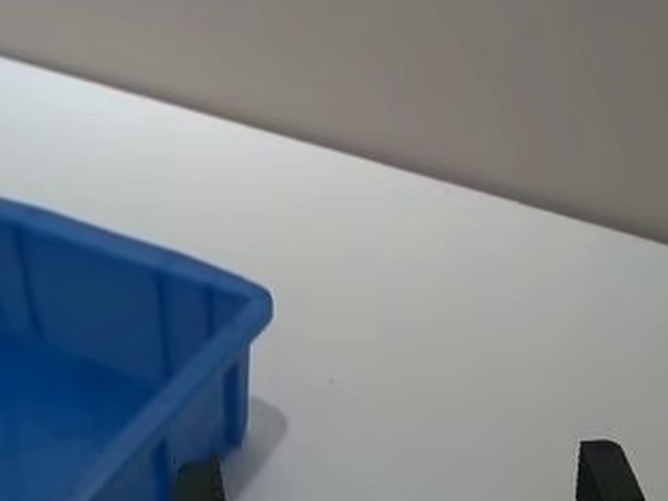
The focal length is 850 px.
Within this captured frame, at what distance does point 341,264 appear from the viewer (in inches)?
19.18

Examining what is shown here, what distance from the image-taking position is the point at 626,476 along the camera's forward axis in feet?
0.52

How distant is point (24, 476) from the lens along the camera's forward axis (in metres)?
0.34

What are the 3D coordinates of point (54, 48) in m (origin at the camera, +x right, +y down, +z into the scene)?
(-0.225, -0.163, 0.692)

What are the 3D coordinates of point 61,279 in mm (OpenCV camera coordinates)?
(-121, 13, 380)

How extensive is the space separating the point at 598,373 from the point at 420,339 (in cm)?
9.1

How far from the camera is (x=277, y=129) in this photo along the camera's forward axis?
630 mm

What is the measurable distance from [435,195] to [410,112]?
0.06 metres

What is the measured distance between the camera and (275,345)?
1.392 ft

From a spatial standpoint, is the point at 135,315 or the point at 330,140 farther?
the point at 330,140

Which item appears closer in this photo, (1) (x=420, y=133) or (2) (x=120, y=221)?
(2) (x=120, y=221)

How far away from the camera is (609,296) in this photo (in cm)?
47.4

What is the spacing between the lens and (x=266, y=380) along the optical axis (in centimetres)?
40.3

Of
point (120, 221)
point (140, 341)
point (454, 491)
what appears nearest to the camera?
point (454, 491)

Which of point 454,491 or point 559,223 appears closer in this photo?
point 454,491

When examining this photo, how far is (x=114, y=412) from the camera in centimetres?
37.3

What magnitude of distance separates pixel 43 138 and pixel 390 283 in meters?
0.28

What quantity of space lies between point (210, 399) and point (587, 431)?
175 mm

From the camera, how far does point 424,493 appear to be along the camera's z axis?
1.147 feet

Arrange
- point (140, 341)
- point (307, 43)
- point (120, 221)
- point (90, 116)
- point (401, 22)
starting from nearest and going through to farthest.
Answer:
point (140, 341) < point (120, 221) < point (401, 22) < point (307, 43) < point (90, 116)

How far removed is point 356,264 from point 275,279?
49 millimetres

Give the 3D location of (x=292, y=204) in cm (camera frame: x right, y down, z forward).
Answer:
(-2.6, -2.9, 54.0)

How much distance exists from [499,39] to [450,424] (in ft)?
0.84
